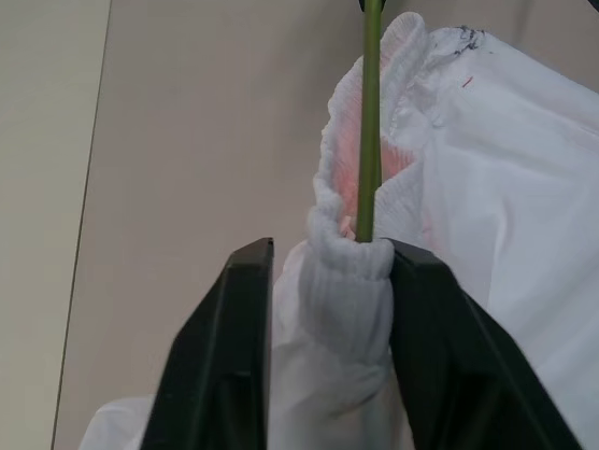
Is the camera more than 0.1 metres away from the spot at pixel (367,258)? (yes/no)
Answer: no
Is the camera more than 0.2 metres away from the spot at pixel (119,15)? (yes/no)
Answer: yes
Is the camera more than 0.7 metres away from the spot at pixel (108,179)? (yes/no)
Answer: no
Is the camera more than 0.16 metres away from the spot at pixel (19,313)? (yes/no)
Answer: yes
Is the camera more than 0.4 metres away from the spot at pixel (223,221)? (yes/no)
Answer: no
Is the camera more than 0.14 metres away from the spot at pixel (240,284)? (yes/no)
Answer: no
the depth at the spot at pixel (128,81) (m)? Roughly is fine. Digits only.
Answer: 0.38
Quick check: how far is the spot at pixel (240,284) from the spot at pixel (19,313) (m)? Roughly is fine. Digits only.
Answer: 0.28
